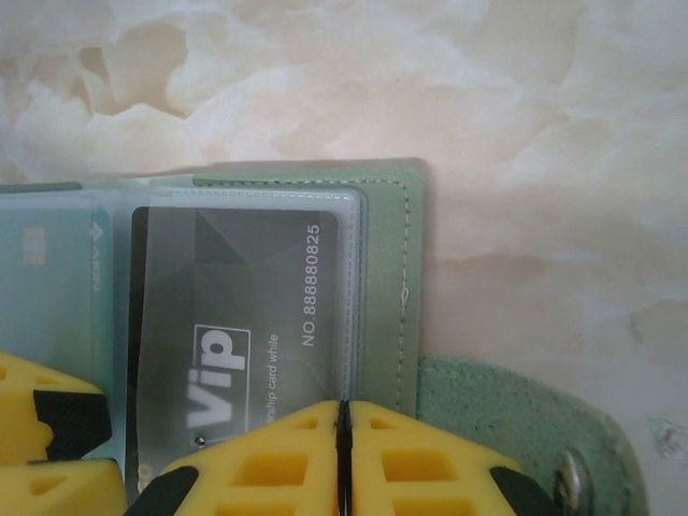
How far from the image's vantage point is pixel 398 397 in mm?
93

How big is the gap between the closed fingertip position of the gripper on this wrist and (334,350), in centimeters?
1.6

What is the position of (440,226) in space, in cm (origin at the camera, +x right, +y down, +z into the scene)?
(2.1, -0.8, 9.4)

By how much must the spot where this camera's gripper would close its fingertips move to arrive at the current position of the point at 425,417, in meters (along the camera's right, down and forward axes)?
(0.017, -0.001, -0.001)

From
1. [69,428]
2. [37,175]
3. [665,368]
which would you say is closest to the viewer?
[665,368]

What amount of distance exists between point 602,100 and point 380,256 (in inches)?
2.16

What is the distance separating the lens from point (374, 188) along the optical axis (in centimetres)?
9.6

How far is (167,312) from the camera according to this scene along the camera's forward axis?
0.10 metres

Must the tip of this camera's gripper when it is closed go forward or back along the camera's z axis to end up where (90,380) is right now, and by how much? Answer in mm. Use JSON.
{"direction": "forward", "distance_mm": 19}

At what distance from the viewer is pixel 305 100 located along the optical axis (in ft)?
0.34

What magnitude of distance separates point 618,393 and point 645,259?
2.7 cm

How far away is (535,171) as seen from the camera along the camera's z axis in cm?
8.8

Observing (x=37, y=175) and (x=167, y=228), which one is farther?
(x=37, y=175)

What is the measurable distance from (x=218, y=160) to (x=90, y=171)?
45mm

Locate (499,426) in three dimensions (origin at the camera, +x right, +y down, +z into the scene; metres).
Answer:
(0.032, 0.034, 0.088)

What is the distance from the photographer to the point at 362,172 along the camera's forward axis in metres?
0.10

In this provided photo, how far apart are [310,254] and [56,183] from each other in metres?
0.09

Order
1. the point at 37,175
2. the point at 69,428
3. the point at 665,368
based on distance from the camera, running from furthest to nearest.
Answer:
the point at 37,175
the point at 69,428
the point at 665,368

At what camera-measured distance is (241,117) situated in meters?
0.11

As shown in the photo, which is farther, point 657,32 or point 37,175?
point 37,175

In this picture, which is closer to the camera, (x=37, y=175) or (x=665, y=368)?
(x=665, y=368)

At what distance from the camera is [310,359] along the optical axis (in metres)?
0.10

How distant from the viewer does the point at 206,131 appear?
11.3 centimetres

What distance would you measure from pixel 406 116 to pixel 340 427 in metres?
0.07

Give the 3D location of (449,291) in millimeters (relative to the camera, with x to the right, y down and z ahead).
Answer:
(23, 6, 93)

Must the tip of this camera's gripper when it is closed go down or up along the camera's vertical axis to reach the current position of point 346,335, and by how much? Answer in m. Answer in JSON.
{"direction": "up", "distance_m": 0.019}

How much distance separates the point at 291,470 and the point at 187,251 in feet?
0.19
